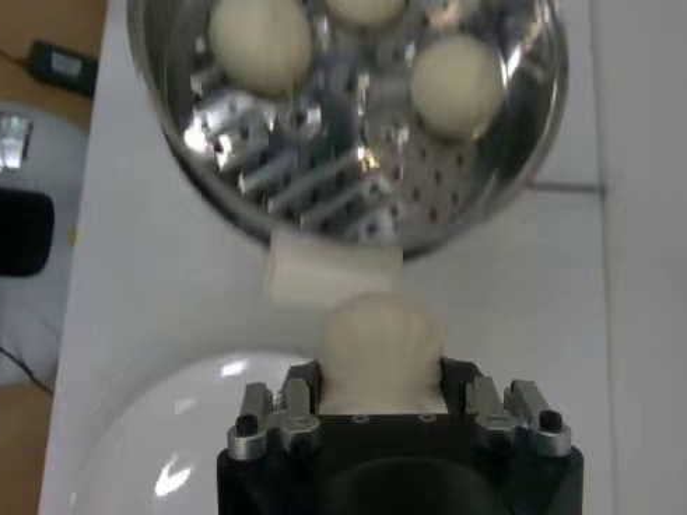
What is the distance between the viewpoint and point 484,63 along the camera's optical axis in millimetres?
342

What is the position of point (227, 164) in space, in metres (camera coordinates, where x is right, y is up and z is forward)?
(-0.086, 0.069, 0.349)

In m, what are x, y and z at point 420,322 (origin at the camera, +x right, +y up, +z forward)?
(0.038, -0.032, 0.224)

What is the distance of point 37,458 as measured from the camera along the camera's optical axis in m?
1.060

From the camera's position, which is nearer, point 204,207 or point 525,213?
point 204,207

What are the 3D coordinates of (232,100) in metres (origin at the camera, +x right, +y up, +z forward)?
(-0.084, 0.120, 0.358)

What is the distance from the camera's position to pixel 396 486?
127mm

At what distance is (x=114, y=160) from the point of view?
1.597 ft

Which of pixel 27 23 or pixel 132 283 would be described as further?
pixel 27 23

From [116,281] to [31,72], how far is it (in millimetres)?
1035

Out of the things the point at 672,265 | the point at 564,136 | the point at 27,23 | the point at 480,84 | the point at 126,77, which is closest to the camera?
the point at 480,84

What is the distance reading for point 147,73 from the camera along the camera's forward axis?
0.278 meters

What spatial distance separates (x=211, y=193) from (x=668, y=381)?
472 mm

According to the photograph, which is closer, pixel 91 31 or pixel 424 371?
pixel 424 371

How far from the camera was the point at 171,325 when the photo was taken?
465mm

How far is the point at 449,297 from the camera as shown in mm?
511

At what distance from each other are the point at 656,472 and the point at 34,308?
3.404 ft

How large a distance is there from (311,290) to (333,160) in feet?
0.389

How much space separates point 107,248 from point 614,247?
0.567 meters

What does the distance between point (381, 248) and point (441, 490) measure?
187mm

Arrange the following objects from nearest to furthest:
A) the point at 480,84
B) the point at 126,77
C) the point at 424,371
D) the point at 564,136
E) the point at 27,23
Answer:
the point at 424,371, the point at 480,84, the point at 126,77, the point at 564,136, the point at 27,23

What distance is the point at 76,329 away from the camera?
453 millimetres

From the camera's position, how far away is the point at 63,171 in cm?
96.2
